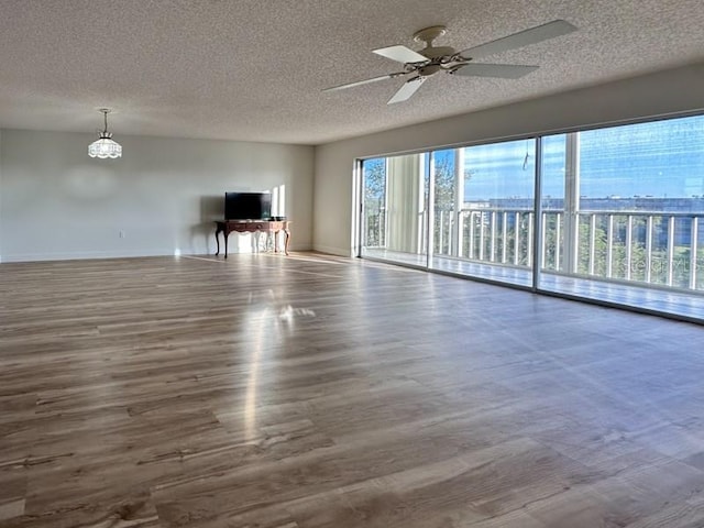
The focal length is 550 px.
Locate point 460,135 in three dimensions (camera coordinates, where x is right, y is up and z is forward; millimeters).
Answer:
(1459, 1726, 7344)

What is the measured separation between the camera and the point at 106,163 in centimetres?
955

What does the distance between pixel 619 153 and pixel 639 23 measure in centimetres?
316

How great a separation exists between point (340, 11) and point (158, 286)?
169 inches

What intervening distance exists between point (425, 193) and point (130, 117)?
448 cm

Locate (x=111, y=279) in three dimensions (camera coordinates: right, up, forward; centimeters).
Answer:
(-312, -21, 707)

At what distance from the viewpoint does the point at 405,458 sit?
7.36ft

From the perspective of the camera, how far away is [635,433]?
8.14ft

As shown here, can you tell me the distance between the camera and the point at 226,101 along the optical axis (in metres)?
6.36

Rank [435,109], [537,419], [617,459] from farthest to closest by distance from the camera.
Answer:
[435,109], [537,419], [617,459]

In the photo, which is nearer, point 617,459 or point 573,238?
point 617,459

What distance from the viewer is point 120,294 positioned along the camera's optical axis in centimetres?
602

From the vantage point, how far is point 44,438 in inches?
93.7

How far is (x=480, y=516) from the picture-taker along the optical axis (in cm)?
183

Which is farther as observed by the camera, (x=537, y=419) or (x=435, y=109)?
(x=435, y=109)

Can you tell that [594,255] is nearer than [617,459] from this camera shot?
No

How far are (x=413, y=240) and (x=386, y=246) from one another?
59 centimetres

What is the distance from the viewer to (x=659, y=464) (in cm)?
219

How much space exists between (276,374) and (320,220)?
8.05m

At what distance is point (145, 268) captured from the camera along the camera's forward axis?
8172 mm

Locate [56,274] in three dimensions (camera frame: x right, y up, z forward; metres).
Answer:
(-4.09, -0.14, 7.55)

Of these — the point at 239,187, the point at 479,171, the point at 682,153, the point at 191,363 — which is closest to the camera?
the point at 191,363

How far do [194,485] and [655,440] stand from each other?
1963mm
